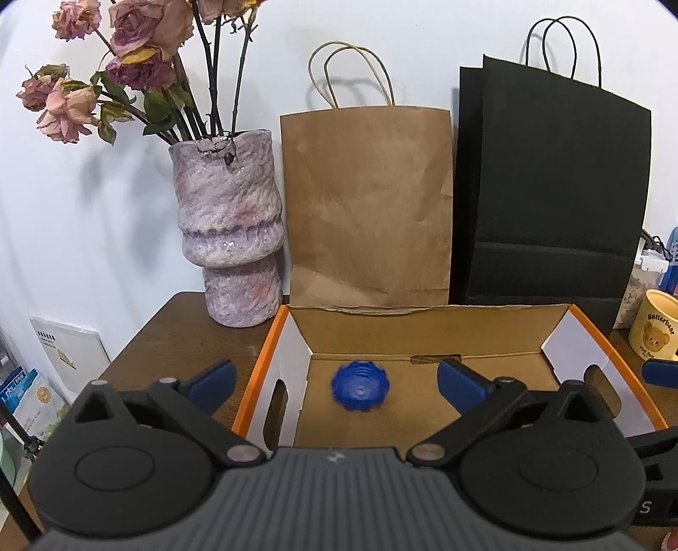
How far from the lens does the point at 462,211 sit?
349 millimetres

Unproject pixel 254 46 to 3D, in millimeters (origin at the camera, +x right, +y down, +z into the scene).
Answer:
(-112, -322, 332)

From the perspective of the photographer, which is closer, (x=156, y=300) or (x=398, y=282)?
(x=398, y=282)

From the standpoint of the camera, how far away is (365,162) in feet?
1.12

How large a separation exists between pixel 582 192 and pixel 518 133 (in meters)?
0.10

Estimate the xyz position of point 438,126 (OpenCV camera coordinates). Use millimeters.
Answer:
(116, -179, 317)

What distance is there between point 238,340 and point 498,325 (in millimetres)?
311

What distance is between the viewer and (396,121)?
1.042ft

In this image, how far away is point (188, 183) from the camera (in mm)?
303

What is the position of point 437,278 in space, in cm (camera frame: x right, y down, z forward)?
(12.3, -0.6, 37.4)

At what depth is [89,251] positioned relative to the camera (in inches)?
20.51

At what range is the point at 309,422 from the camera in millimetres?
268

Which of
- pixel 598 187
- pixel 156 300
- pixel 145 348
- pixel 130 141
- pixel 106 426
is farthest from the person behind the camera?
pixel 156 300

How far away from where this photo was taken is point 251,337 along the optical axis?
1.274 ft

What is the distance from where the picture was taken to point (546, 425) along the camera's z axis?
61 millimetres

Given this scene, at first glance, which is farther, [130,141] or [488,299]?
[130,141]

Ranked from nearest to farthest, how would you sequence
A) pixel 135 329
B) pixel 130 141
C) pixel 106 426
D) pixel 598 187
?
pixel 106 426 → pixel 598 187 → pixel 130 141 → pixel 135 329

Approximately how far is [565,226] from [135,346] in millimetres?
559

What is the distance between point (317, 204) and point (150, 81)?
241 millimetres

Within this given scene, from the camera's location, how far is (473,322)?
314 mm

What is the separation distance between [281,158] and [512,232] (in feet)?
0.98

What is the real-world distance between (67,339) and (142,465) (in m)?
0.98

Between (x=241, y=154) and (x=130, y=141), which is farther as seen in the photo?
(x=130, y=141)
